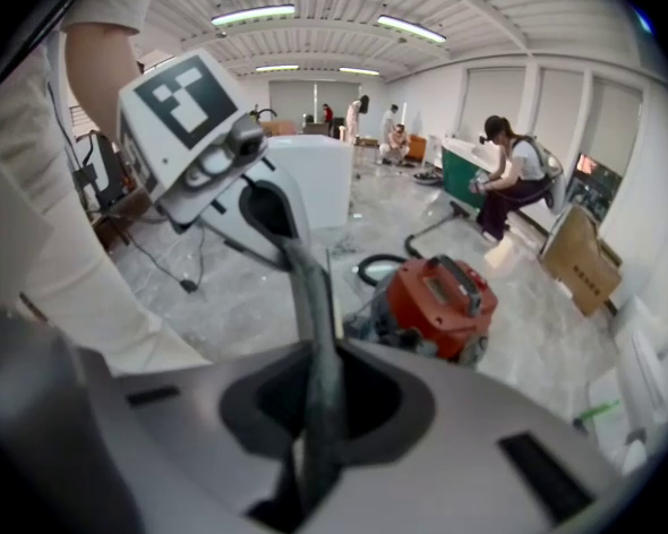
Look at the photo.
Check whether the distance from the camera to point (287, 112) is below 1000 cm.
Yes
Given point (465, 266) and point (408, 330), return the one closer to the camera. Reply in plain English.
In the depth comparison of point (465, 266) and point (408, 330), the closer one is point (408, 330).
Of point (305, 105) and point (237, 196), which is a longer way from the camera? Reply in plain English.
Comparing point (237, 196) and point (305, 105), the more distant object is point (305, 105).
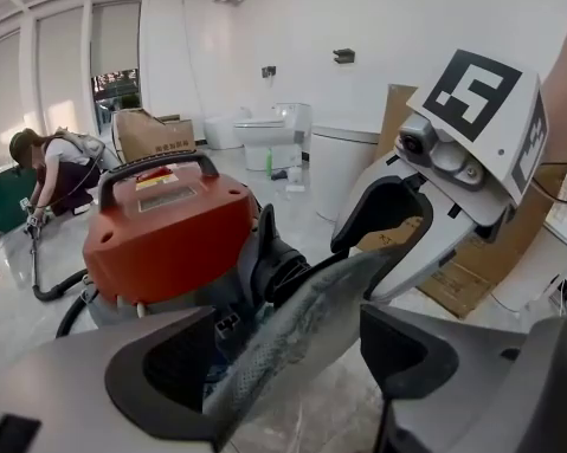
Check whether the distance from the camera to point (204, 226) is below 20 cm.
Yes
Given point (169, 187) and point (238, 85), return the one closer to the camera. Reply in plain English.
In the depth comparison of point (169, 187) and point (238, 85), the closer one is point (169, 187).
Of point (268, 107) and point (199, 108), which is a longer way from the camera? Reply in plain English.
Comparing point (199, 108) and point (268, 107), the more distant object is point (199, 108).
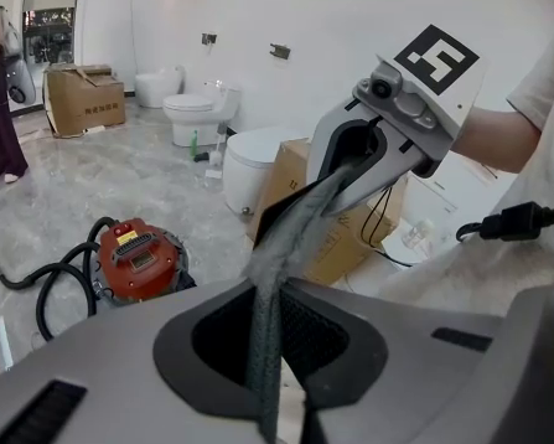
Check whether the distance from the camera to point (386, 99) is below 7 cm.
No
Given point (169, 62) and point (104, 195), return the one closer to the camera. Reply in plain English.
In the depth comparison of point (169, 62) and point (104, 195), the closer one is point (104, 195).
Of point (236, 118) and point (211, 93), which is a longer way from the camera? Reply in plain English.
Comparing point (211, 93) and point (236, 118), the more distant object is point (236, 118).
